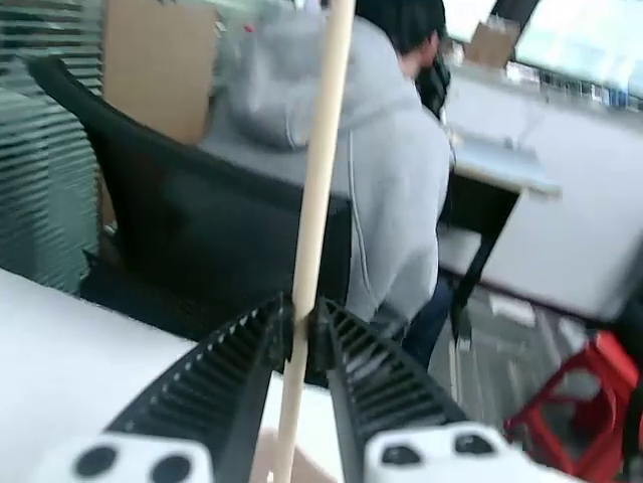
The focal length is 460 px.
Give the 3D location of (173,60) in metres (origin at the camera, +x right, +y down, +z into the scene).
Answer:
(-0.331, -0.405, 1.068)

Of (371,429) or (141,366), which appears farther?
(141,366)

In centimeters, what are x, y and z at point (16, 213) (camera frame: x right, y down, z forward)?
(-53.1, -3.8, 81.3)

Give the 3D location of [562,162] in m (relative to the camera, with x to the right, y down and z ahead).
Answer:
(1.059, -0.311, 1.968)

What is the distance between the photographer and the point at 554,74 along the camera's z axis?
2193 mm

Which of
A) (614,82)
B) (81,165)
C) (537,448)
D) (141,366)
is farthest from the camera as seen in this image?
(614,82)

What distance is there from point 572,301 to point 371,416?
240.5 centimetres

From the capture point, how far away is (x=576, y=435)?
145.2 centimetres

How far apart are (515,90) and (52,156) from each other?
180.4 centimetres

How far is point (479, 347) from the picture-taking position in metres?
1.827

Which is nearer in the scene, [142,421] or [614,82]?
[142,421]

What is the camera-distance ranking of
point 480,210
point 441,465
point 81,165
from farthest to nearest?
point 480,210 → point 81,165 → point 441,465

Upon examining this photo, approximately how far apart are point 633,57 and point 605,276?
3.280ft

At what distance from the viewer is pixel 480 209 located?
1680mm

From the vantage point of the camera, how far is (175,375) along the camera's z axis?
0.094 metres

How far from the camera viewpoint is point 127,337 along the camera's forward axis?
50.1 cm

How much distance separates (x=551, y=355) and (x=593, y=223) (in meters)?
0.609

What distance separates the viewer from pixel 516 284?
2.217 metres

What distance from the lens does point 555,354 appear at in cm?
188.5

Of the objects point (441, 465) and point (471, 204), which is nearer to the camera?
point (441, 465)

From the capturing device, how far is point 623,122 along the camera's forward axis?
1855 mm

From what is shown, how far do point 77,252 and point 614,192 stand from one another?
79.57 inches

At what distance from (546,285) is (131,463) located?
238.9 cm
